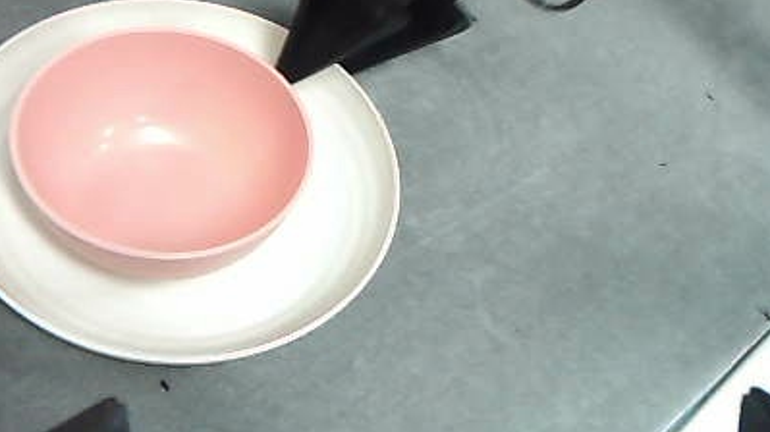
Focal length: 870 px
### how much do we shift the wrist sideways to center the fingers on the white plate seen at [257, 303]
It comes to 83 millimetres left.

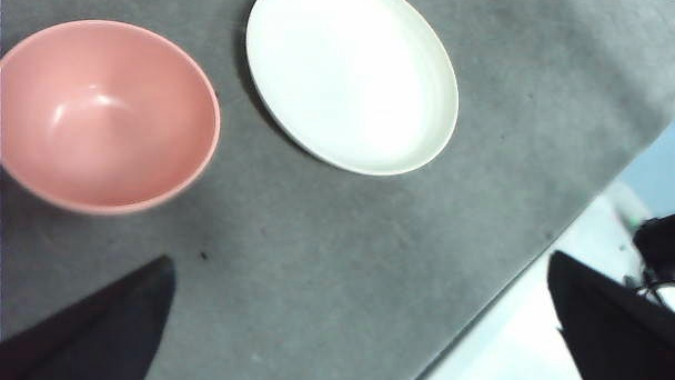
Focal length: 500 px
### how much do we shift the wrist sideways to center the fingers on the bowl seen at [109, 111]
It comes to 172 millimetres left.

